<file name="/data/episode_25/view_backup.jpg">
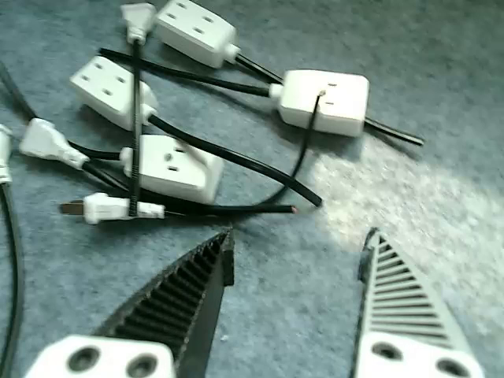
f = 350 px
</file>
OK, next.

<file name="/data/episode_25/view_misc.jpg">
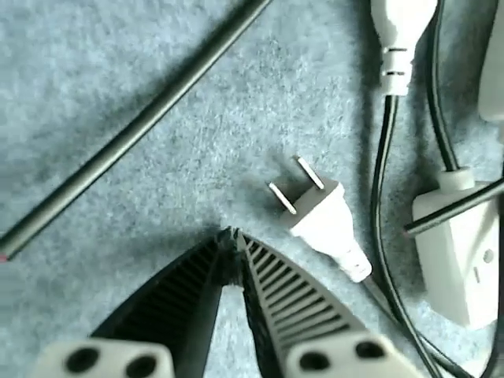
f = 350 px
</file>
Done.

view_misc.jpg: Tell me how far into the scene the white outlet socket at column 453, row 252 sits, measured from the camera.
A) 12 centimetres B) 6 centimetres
A
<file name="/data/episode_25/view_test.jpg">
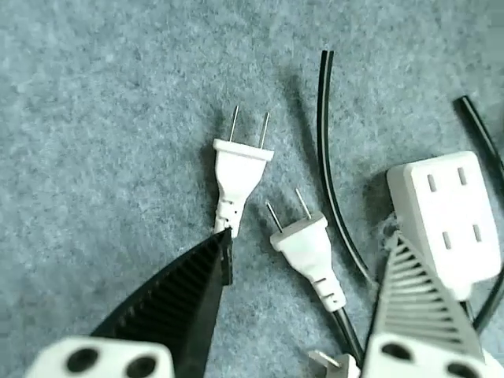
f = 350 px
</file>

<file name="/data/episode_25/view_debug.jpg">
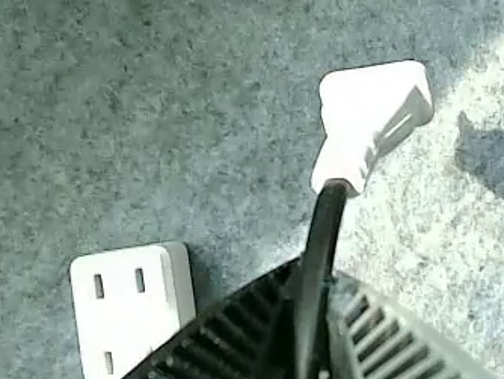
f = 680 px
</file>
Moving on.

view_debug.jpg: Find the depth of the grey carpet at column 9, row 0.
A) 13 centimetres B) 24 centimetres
B
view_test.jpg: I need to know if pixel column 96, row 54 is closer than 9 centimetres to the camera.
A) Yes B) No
B
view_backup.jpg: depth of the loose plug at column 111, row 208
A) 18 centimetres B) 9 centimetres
A
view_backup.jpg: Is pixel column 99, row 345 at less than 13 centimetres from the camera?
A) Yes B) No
A
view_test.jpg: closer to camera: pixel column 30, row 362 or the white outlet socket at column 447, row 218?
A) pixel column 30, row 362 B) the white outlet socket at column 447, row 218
B
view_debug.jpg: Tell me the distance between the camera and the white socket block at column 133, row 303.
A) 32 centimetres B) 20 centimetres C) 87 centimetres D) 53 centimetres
B
